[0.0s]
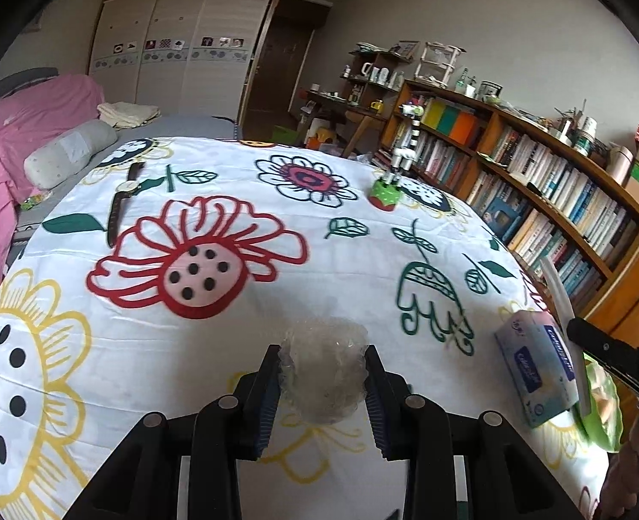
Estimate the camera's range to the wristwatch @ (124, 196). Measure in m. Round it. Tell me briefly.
Somewhere near 0.23 m.

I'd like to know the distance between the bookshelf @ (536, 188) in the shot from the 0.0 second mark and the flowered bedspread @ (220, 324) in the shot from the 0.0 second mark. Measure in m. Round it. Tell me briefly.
Roughly 1.16 m.

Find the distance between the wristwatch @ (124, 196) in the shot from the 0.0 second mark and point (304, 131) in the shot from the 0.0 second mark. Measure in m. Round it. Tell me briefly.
approx 2.85 m

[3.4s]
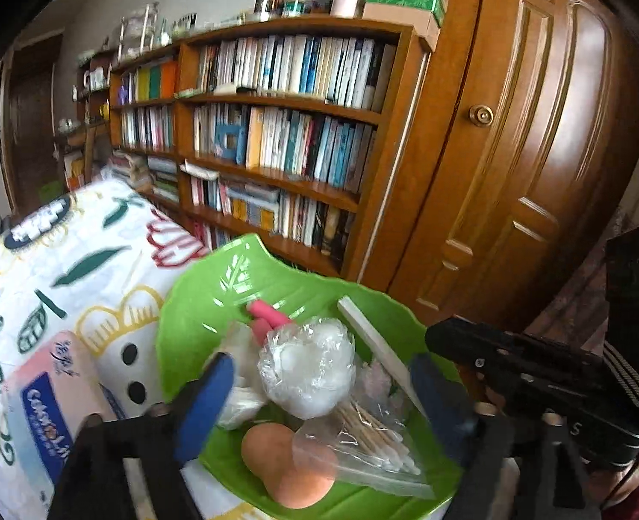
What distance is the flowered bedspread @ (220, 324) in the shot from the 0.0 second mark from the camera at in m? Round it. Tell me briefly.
0.17 m, roughly.

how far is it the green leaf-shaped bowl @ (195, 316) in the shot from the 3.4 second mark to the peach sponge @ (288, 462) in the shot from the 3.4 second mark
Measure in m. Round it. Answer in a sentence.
The distance is about 0.12 m.

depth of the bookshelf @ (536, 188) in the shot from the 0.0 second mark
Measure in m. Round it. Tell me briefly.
Approximately 0.76 m.

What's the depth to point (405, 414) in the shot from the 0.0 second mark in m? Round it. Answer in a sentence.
Its depth is about 0.07 m.

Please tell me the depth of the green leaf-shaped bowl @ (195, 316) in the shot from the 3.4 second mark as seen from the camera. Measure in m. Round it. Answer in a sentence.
I'd say 0.17 m.

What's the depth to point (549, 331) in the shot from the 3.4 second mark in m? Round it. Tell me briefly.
Around 0.65 m.

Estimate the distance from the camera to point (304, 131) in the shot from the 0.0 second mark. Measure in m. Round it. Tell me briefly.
Approximately 2.73 m.

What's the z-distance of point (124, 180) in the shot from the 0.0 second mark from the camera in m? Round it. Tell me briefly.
Somewhere near 0.26 m.

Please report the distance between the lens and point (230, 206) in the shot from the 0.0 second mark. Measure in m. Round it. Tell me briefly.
Close to 0.27 m.

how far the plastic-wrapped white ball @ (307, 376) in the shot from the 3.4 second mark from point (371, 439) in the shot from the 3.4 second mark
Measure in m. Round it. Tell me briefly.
0.05 m

